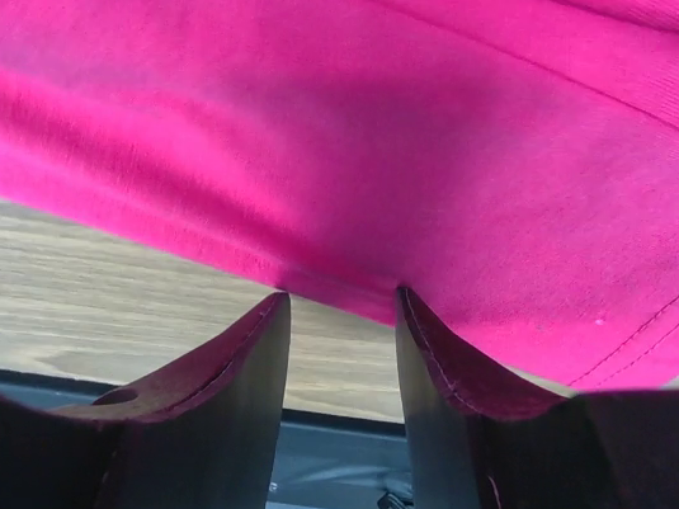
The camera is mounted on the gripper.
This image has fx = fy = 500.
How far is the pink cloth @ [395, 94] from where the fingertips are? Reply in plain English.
The pink cloth @ [395, 94] is located 2.6 inches from the end effector's fingertips.
